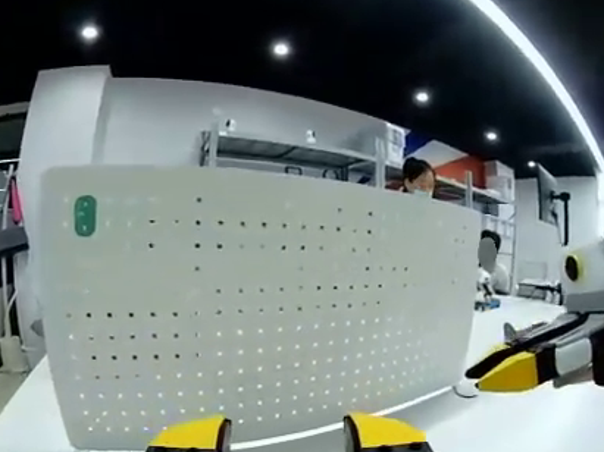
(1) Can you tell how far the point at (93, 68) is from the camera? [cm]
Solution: 200.2 centimeters
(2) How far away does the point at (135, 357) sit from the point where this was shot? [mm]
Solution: 297 millimeters
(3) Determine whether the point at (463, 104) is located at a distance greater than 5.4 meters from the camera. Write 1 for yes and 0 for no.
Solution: 0
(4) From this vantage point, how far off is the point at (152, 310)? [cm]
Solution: 30.6 centimeters
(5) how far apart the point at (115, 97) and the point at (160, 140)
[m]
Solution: 0.659 meters
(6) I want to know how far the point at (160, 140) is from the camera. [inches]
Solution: 99.6 inches
